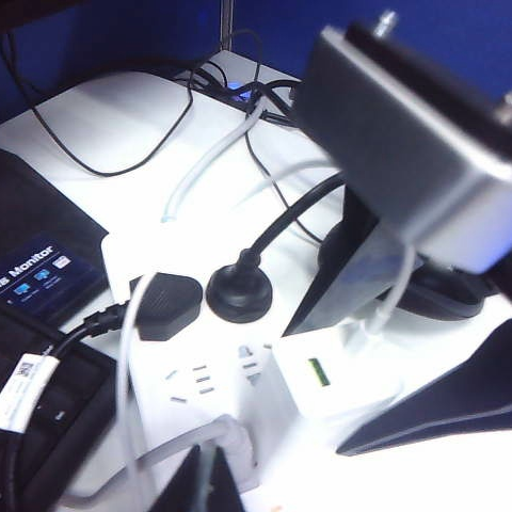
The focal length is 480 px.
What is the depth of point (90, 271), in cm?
31.6
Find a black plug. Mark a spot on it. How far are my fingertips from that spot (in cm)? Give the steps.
Where the fingertips would meet: pixel (206, 451), depth ≈ 9.5 cm
Black plug: pixel (239, 288), depth ≈ 25.9 cm
Ahead = object depth − fingertip depth = 25.9 − 9.5 = 16.4 cm
Right of the fingertips ≈ 0.1 cm
Down from the fingertips ≈ -2.1 cm
Distance = √(ahead² + right² + down²) = √(16.4² + 0.1² + (-2.1)²) = 16.5 cm
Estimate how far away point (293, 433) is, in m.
0.178
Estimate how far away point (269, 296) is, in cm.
27.2
